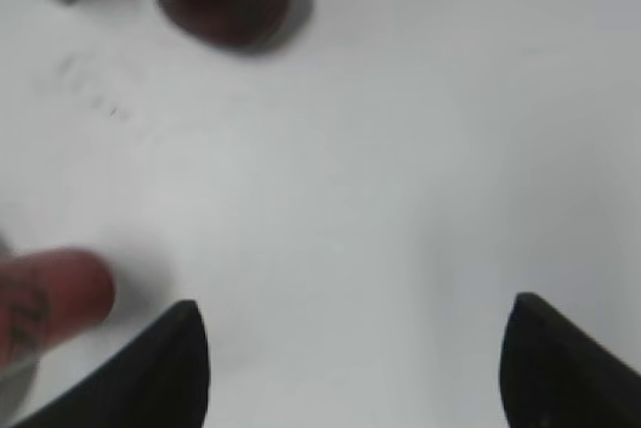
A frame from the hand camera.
sideways alignment to the can (m) = 0.154 left
the can forward distance from tips along the gripper's pointing direction (m) = 0.151
